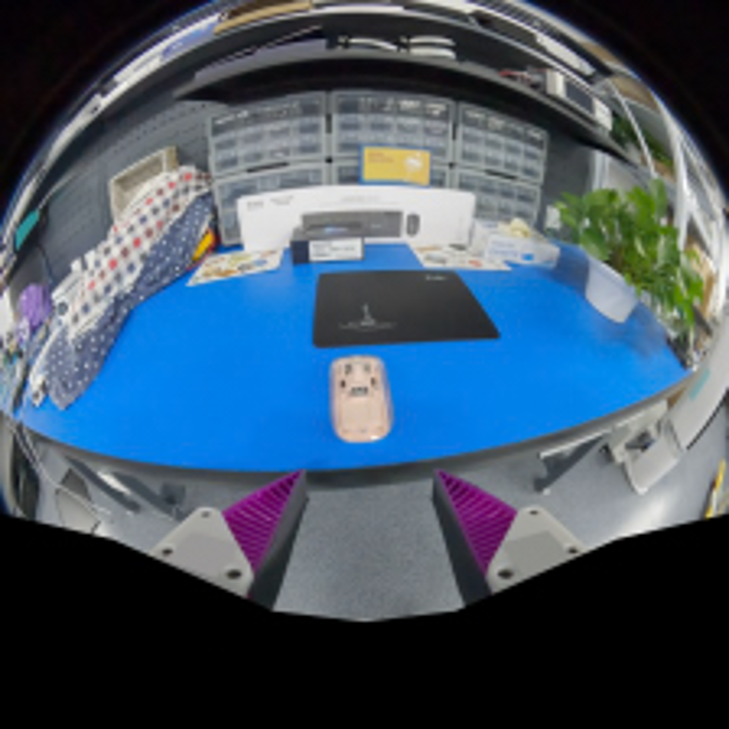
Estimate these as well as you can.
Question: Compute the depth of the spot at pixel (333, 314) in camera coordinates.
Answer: 40.8 cm

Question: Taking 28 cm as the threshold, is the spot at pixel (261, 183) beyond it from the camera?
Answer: Yes

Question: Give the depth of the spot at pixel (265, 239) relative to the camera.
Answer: 57.4 cm

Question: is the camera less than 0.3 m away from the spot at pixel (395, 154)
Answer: No

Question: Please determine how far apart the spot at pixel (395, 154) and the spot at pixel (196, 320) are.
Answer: 50.2 cm

